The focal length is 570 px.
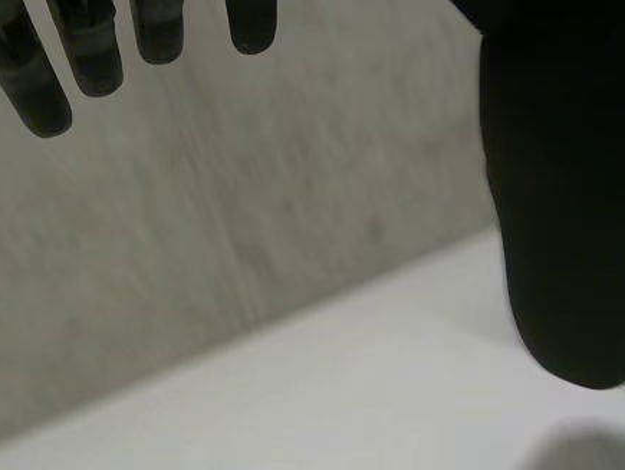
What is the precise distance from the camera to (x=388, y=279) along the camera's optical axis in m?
0.805

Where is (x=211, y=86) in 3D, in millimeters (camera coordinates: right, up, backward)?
(-124, 182, -699)

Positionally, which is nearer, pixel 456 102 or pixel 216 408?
pixel 216 408

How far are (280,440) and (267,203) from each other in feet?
1.102

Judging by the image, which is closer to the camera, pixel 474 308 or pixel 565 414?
pixel 565 414

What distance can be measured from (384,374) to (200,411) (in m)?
0.198

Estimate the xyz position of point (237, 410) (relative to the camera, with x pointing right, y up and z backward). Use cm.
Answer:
(-7.7, -18.1, -56.8)

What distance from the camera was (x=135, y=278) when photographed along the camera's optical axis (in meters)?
0.681

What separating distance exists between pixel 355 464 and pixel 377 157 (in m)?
0.467

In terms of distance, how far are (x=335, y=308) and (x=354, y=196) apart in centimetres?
15.7

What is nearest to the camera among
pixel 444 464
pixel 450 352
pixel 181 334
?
pixel 444 464

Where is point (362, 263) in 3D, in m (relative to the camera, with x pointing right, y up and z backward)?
(0.070, -0.042, -0.807)

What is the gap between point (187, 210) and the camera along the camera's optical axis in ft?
2.295

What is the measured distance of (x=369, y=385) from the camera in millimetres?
542

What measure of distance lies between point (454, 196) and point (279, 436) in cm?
49.1

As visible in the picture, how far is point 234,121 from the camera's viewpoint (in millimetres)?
714

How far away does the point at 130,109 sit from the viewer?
0.661m

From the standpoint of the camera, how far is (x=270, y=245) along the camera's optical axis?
0.749 meters

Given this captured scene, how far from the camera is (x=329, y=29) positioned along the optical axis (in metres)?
0.755

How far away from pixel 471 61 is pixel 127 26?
1.591 feet

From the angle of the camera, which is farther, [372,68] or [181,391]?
[372,68]

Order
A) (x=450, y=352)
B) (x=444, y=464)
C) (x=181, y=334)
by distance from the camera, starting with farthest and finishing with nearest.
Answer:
1. (x=181, y=334)
2. (x=450, y=352)
3. (x=444, y=464)

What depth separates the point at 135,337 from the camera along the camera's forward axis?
687 millimetres
